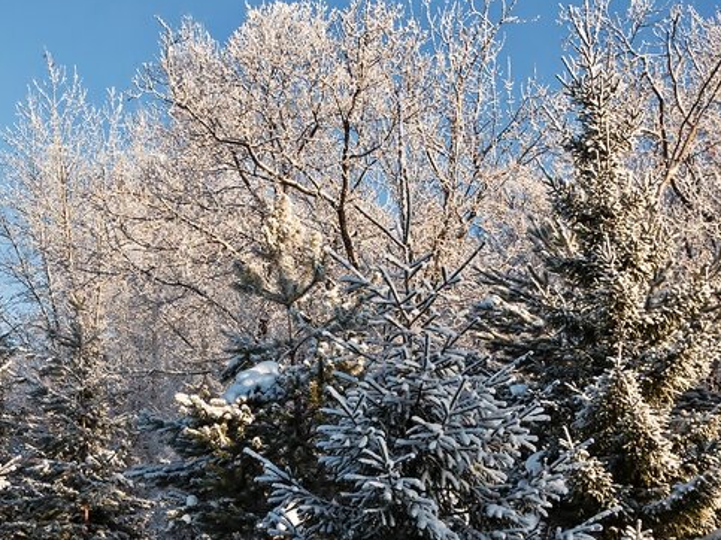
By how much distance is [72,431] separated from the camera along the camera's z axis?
57.9 ft

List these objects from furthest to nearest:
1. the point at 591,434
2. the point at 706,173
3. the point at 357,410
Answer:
the point at 706,173
the point at 591,434
the point at 357,410

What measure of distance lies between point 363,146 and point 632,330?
32.4ft

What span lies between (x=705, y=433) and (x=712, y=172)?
11369 mm

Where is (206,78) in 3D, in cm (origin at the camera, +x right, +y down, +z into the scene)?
(-313, -384, 1946)

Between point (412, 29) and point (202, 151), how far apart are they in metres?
4.67

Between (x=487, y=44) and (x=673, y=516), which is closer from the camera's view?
(x=673, y=516)

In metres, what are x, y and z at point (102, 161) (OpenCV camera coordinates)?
(-7.19, -3.03, 26.26)

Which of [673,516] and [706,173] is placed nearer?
[673,516]

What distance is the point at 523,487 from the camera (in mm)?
4750

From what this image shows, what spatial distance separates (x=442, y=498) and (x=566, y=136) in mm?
7722

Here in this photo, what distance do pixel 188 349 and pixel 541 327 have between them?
55.3 ft

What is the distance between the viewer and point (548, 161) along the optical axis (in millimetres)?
20080

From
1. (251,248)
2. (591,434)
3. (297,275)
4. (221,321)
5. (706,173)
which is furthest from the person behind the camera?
(221,321)

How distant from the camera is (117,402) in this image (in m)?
21.0

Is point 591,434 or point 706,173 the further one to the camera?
point 706,173

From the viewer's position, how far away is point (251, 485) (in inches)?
423

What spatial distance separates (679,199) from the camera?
60.4 ft

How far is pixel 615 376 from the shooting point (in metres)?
9.22

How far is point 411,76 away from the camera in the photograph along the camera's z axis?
19.4 metres

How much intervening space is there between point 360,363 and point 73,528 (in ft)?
30.8

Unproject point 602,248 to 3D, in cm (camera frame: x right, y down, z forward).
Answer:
(231, -18, 1017)

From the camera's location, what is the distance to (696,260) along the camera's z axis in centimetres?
1711
